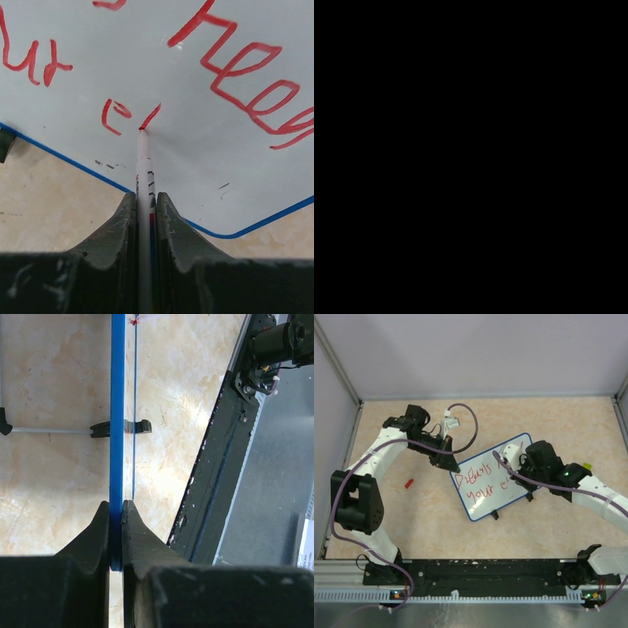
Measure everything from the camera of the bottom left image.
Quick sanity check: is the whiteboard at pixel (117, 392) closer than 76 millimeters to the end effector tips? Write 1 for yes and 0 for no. 1
